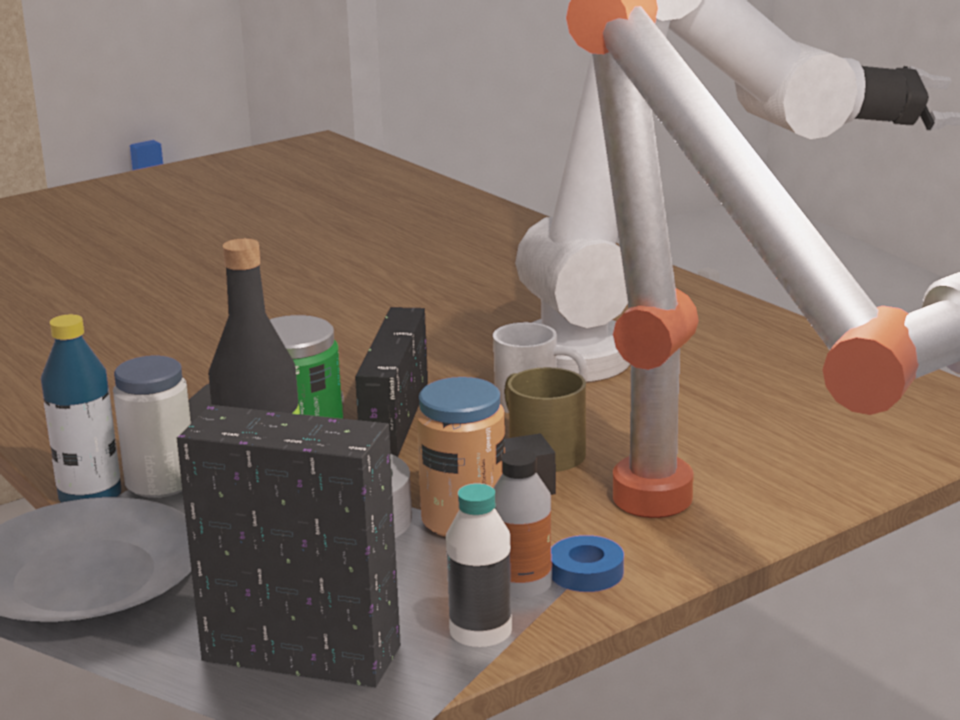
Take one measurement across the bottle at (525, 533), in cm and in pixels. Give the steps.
True size: about 13.1 cm
Endpoints: (518, 450), (531, 596)
Apparent size = sqrt((531 - 518)^2 + (596 - 450)^2) = 147 px
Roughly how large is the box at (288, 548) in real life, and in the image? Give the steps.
True size: about 21.4 cm
Endpoints: (281, 412), (295, 674)
Apparent size = sqrt((295 - 281)^2 + (674 - 412)^2) = 262 px
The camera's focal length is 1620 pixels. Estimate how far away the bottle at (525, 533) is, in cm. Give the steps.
Distance = focal length * true size / apparent size = 1620 * 13.1 / 147 = 144.4 cm
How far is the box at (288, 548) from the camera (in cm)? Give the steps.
Distance = focal length * true size / apparent size = 1620 * 21.4 / 262 = 132.3 cm
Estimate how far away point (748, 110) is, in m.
1.929
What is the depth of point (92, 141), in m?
4.262
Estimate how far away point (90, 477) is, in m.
1.566
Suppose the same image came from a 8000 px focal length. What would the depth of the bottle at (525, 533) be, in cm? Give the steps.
Distance = focal length * true size / apparent size = 8000 * 13.1 / 147 = 712.9 cm
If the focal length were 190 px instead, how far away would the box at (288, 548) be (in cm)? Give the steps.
Distance = focal length * true size / apparent size = 190 * 21.4 / 262 = 15.5 cm
